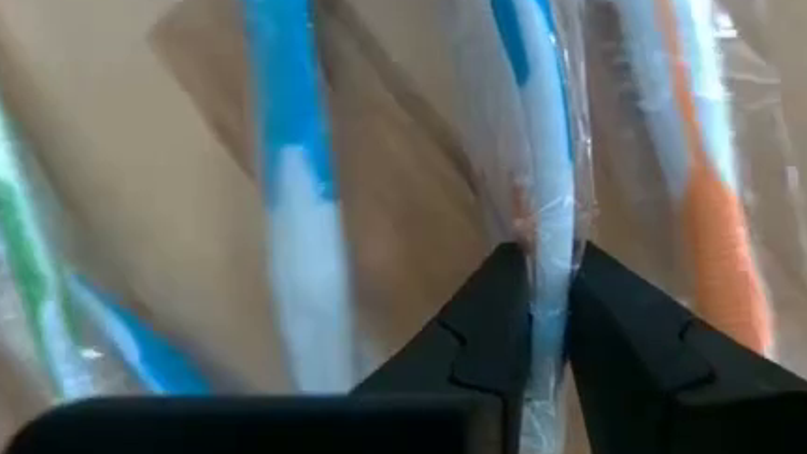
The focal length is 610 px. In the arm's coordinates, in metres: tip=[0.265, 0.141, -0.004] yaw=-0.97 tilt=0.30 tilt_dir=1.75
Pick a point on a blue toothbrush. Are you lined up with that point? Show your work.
Blue toothbrush: pixel (516, 66)
Going straight down, the gripper lands at: (558, 248)
Gap right in the picture ≈ -0.006 m
Gap up in the picture ≈ 0.034 m
Picture right, in the arm's axes = (cos(yaw), sin(yaw)) = (cos(-0.97), sin(-0.97)) = (0.565, -0.825)
Picture up, in the arm's axes = (-sin(yaw), cos(yaw)) = (0.825, 0.565)
Move = gap right · picture right + gap up · picture up = -0.006 · (0.565, -0.825) + 0.034 · (0.825, 0.565) = (0.025, 0.024) m
Target = tip + move = (0.265, 0.141) + (0.025, 0.024) = (0.290, 0.165) m
Length of the move = √(0.025² + 0.024²) = 0.035 m
Lined up (within 0.02 m)? 0.035 ≥ 0.02, so no
